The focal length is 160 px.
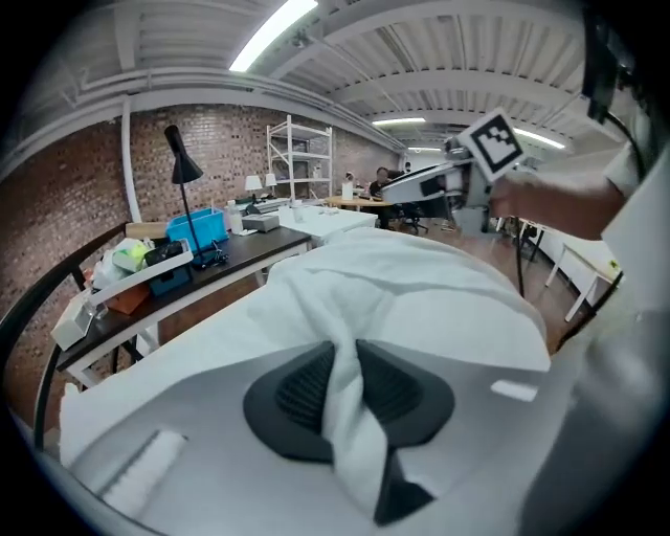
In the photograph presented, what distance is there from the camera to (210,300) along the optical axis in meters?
1.40

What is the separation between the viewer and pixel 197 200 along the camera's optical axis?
1.73 m

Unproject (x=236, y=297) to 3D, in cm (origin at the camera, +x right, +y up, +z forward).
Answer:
(-107.9, -35.7, 146.7)

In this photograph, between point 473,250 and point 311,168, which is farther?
point 311,168

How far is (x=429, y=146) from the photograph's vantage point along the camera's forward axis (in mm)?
4486

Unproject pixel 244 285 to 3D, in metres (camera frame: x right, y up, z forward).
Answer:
(-1.097, -0.249, 1.663)

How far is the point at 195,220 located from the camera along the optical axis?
1.915 ft

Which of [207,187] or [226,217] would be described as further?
[207,187]

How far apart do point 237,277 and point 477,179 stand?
27.21 inches

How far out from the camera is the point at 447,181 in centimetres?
15.9

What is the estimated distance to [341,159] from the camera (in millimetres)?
3657

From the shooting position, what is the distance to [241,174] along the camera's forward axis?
6.887 ft

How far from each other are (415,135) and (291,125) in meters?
4.73

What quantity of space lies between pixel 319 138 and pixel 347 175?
1.99 meters

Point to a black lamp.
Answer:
(179, 157)

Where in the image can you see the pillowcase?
[419, 305]

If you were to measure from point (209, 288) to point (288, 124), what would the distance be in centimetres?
248.4

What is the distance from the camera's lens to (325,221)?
0.97 m
